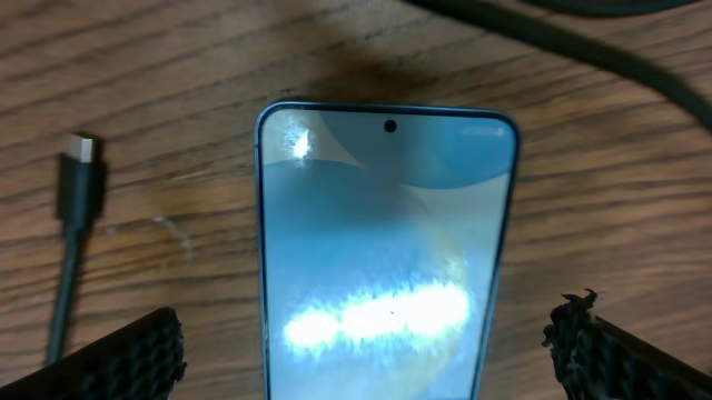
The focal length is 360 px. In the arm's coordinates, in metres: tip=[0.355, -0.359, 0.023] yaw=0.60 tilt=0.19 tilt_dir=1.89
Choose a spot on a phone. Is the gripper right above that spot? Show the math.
Phone: pixel (384, 256)
Where the gripper would land: (350, 287)
Offset right in the image ≈ 0.010 m
Offset up in the image ≈ 0.011 m
Image right, in the arm's axes = (cos(yaw), sin(yaw)) = (cos(0.60), sin(0.60)) = (0.825, 0.565)
Image up, in the arm's axes = (-sin(yaw), cos(yaw)) = (-0.565, 0.825)
Move = offset right × image right + offset up × image up = 0.010 × (0.825, 0.565) + 0.011 × (-0.565, 0.825) = (0.002, 0.015) m
Target = tip + move = (0.355, -0.359) + (0.002, 0.015) = (0.357, -0.344) m
Length of the move = √(0.002² + 0.015²) = 0.015 m
Lined up (within 0.02 m)? 0.015 < 0.02, so yes
